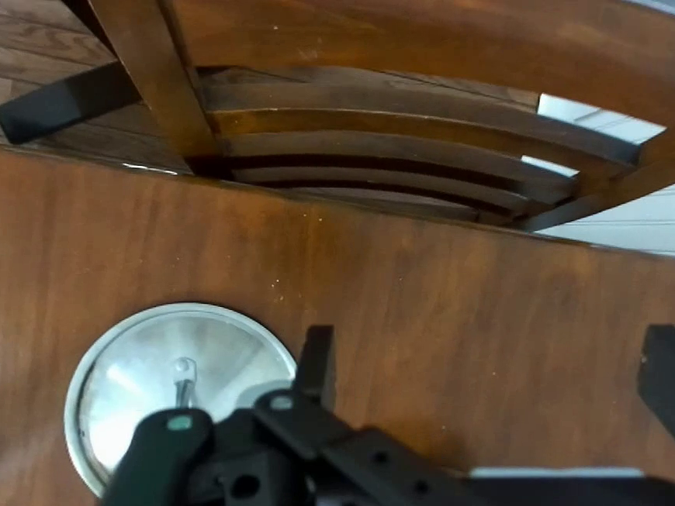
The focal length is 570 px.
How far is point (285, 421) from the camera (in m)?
0.109
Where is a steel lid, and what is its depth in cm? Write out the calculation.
Location: (191, 355)
Edge pixels: (65, 434), (258, 323)
Size in pixels = √((258 − 65)² + (434 − 323)²) = 223 px
Real size ≈ 17.7 cm
Distance from the camera = focal length × real size / size in pixels = 570 × 17.7 / 223 = 45.2 cm
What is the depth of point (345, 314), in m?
0.493
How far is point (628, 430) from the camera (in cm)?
55.4
